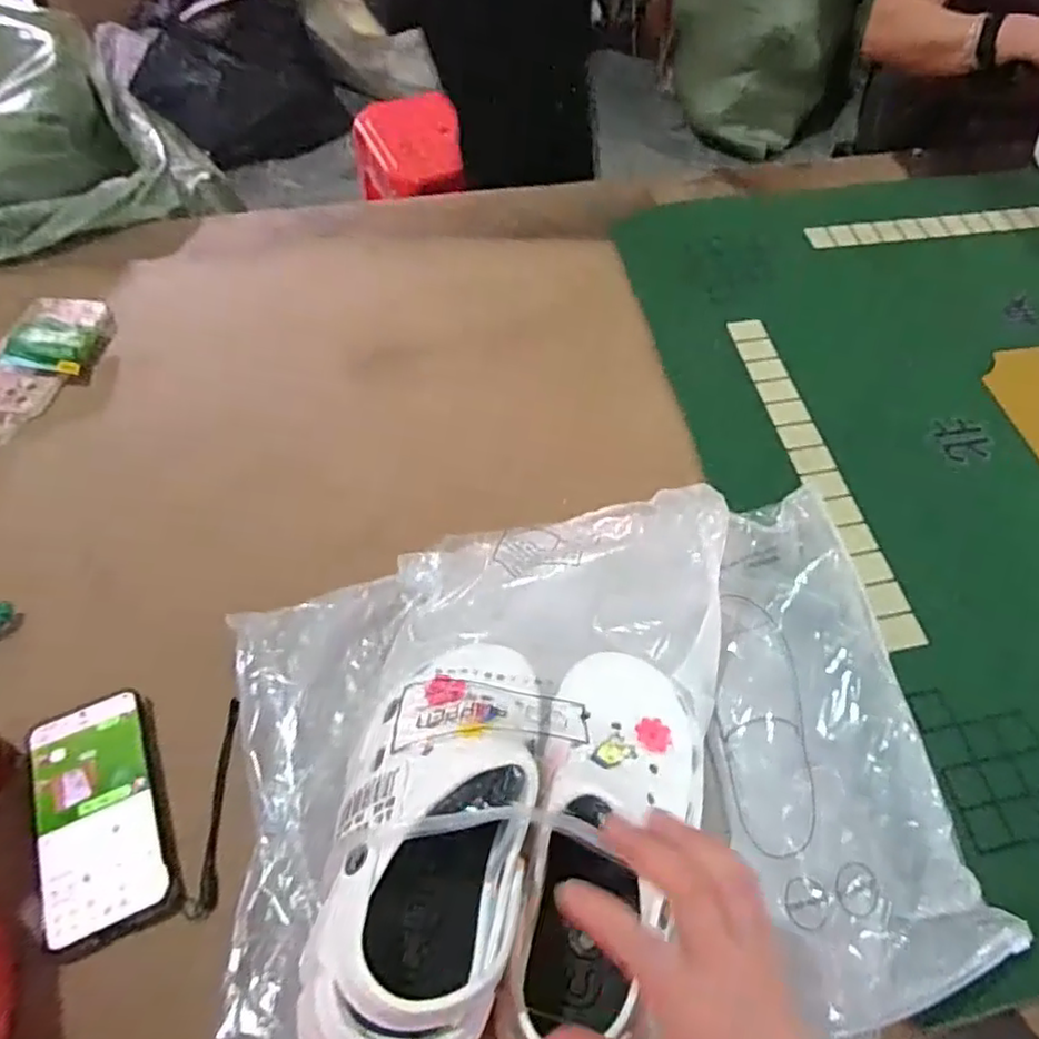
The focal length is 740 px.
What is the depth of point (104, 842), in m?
0.49
